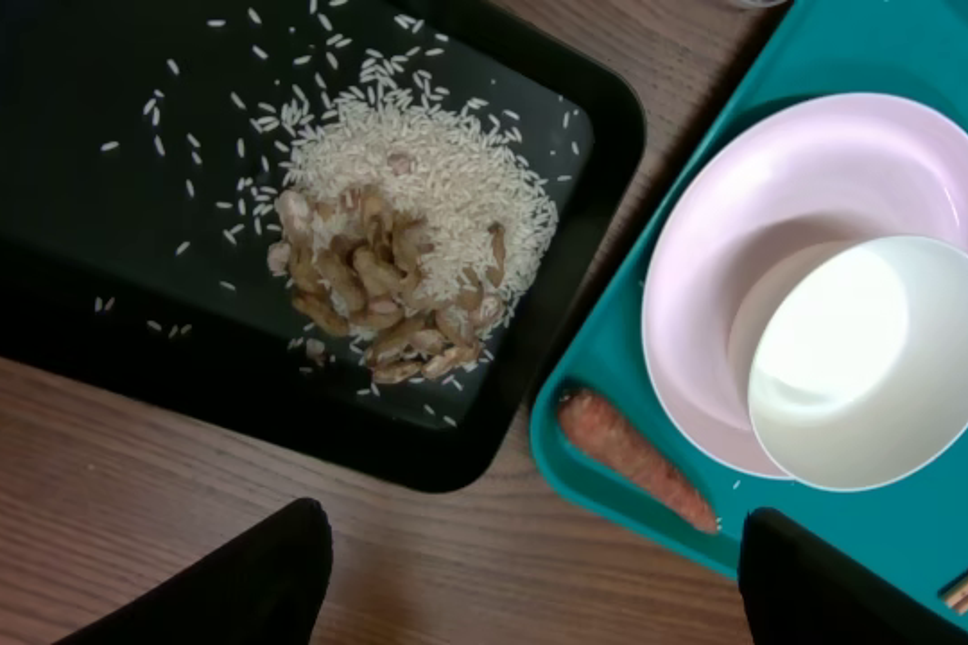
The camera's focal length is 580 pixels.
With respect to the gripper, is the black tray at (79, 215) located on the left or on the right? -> left
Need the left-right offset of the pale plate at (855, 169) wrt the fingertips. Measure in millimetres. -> right: 148 mm
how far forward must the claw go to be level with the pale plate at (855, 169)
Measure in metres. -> around 0.202 m
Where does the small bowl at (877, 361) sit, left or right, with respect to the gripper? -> right
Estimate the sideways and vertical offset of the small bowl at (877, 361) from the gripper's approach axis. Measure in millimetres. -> right: 174 mm, down: 74 mm
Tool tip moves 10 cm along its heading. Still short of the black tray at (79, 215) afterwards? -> yes
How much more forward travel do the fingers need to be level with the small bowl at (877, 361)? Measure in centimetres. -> around 18.7 cm
